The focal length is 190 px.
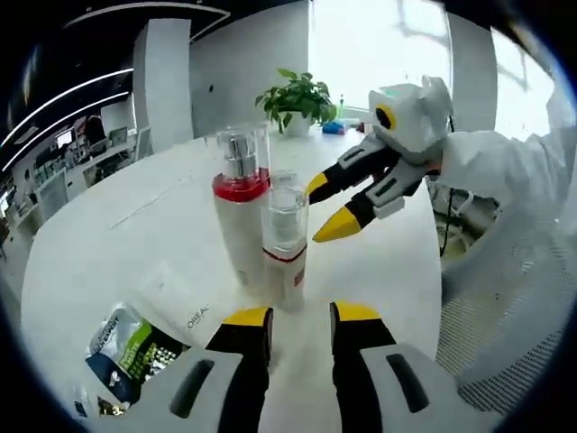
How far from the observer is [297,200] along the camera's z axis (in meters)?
0.125

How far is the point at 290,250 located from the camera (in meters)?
0.130

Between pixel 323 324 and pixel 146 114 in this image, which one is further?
pixel 146 114

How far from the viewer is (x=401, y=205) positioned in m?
0.168

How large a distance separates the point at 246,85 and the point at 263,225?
303.8cm

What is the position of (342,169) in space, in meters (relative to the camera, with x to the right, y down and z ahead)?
(0.056, -0.055, 0.207)

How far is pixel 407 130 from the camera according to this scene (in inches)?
5.10

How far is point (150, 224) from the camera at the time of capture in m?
0.295

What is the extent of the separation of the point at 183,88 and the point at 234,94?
2.755 ft

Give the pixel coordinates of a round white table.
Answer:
[108,234]

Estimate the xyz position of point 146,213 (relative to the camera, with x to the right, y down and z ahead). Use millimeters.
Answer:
(-315, -9, 325)

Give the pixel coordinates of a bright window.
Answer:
[370,45]

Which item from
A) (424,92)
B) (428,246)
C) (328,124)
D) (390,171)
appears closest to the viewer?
(424,92)

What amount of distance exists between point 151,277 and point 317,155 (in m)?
0.578

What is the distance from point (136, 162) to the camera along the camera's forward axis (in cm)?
68.2

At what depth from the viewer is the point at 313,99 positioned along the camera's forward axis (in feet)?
2.452

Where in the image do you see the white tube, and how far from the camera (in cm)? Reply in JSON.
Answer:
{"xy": [176, 302], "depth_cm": 15.6}

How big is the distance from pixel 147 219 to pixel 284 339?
34.1 centimetres

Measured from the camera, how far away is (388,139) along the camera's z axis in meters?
0.172
